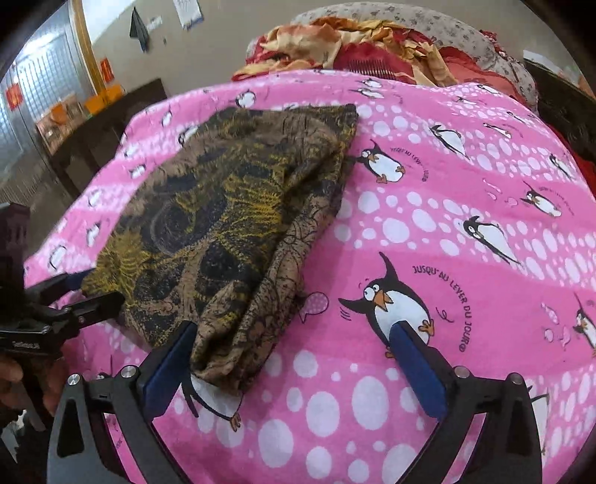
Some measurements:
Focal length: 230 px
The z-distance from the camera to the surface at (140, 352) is 117 millimeters.
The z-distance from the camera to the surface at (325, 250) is 143 millimeters.
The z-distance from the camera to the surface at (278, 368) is 106 millimeters.
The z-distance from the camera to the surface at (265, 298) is 101 millimeters.
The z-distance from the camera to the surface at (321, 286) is 128 millimeters.
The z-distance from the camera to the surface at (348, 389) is 92 millimeters.
